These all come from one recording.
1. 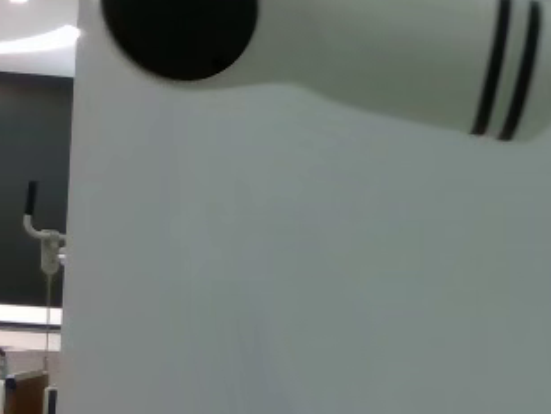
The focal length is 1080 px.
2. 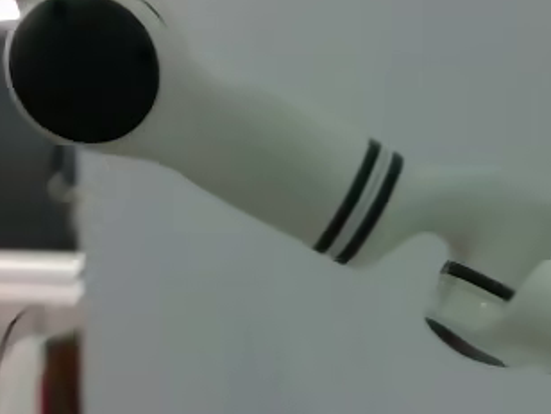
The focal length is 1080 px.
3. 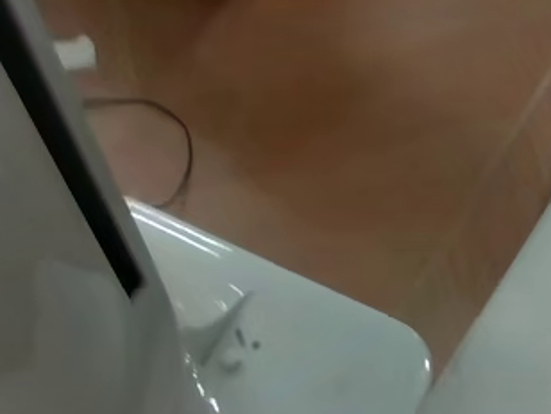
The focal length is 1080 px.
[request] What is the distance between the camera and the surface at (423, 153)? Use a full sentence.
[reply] The camera depth at the surface at (423, 153) is 1.306 meters.
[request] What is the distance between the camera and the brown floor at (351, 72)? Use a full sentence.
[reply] Relative to the camera, the brown floor at (351, 72) sits at a depth of 1.376 meters.
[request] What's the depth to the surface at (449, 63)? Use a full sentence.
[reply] The depth of the surface at (449, 63) is 1.369 meters.
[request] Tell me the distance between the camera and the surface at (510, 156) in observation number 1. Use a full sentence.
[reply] The surface at (510, 156) in observation number 1 lies at roughly 0.740 meters from the camera.
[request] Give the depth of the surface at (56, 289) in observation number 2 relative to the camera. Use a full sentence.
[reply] The surface at (56, 289) in observation number 2 lies at roughly 4.953 meters from the camera.
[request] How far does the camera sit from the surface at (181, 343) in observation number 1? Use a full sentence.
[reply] From where the picture was taken, the surface at (181, 343) in observation number 1 is about 0.783 meters away.
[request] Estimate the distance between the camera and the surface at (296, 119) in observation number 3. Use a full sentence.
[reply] The distance between the lens and the surface at (296, 119) in observation number 3 is 1.348 meters.
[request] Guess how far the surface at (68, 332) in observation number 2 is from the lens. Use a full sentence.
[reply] Along the camera's viewing axis, the surface at (68, 332) in observation number 2 is 2.140 meters out.
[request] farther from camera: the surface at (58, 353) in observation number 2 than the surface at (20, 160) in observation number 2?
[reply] Nope
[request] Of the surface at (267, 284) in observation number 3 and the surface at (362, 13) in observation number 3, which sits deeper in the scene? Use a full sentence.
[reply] Out of the surface at (267, 284) in observation number 3 and the surface at (362, 13) in observation number 3, the one further from the camera is the surface at (362, 13) in observation number 3.
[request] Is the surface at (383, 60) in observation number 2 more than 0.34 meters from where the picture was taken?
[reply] Yep
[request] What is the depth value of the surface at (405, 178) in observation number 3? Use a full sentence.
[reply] The surface at (405, 178) in observation number 3 lies at roughly 1.291 meters from the camera.
